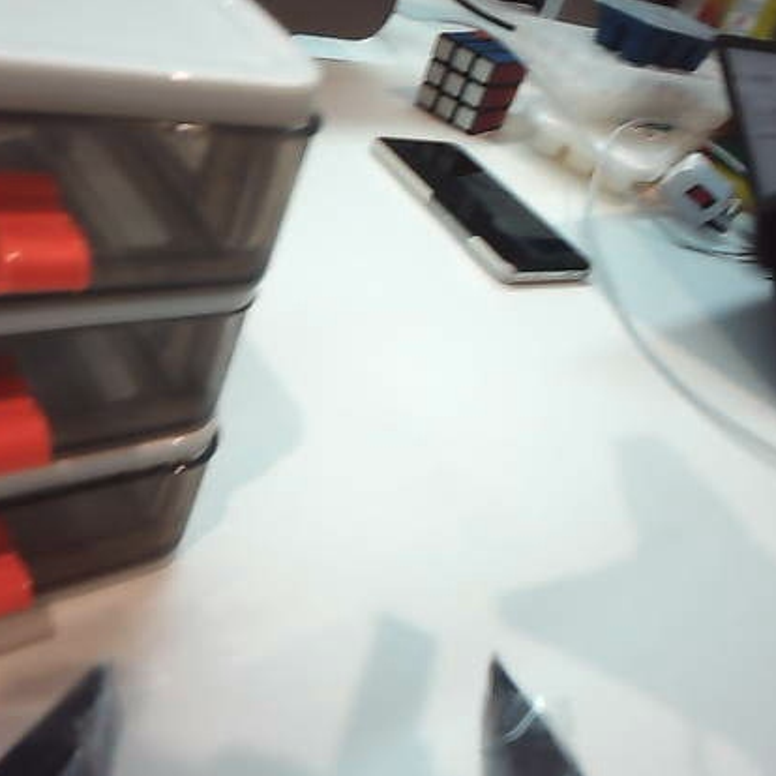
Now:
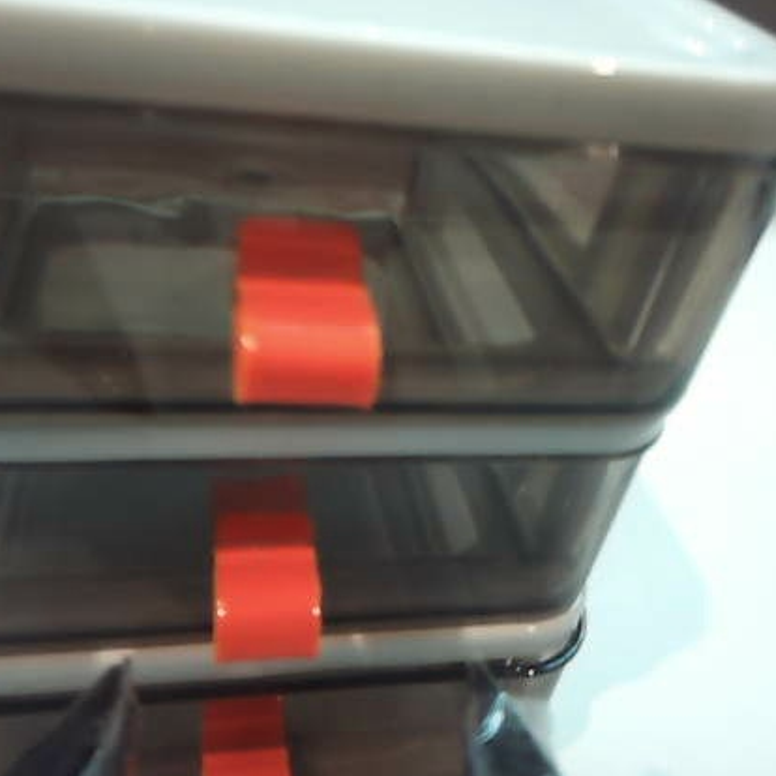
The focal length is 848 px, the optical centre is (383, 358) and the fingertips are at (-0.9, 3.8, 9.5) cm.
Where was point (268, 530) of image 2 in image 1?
out of view
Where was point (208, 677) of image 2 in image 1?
out of view
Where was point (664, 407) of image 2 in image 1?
[257, 278]
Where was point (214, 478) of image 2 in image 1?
out of view
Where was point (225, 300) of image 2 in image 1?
out of view
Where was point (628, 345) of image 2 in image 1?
[231, 240]
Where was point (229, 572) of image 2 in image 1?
out of view
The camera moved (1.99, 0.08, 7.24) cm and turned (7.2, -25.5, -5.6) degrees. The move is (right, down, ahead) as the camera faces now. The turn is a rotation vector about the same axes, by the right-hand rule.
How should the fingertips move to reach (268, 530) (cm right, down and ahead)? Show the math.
Match in image 1: out of view, so can't triangulate
Estimated depth ≈ 13.5 cm
Right of the camera = (x - centre x) × depth / focal length = (268 - 383) × 13.5 / 848 = -1.8 cm
Down from the camera = (y - centre y) × depth / focal length = (530 - 358) × 13.5 / 848 = 2.7 cm
From the fingertips = (right, down, depth) - fingertips = (-1.8, 2.7, 13.5) - (-0.9, 3.8, 9.5) = (-0.9, -1.1, 4.0) cm
Is that point where the fingertips would close? no
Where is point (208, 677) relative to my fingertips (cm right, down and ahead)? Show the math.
Match in image 1: out of view, so can't triangulate
Estimated depth ≈ 14.8 cm
Right of the camera = (x - centre x) × depth / focal length = (208 - 383) × 14.8 / 848 = -3.1 cm
Down from the camera = (y - centre y) × depth / focal length = (677 - 358) × 14.8 / 848 = 5.6 cm
From the fingertips = (right, down, depth) - fingertips = (-3.1, 5.6, 14.8) - (-0.9, 3.8, 9.5) = (-2.2, 1.8, 5.3) cm
Is that point where the fingertips would close? no
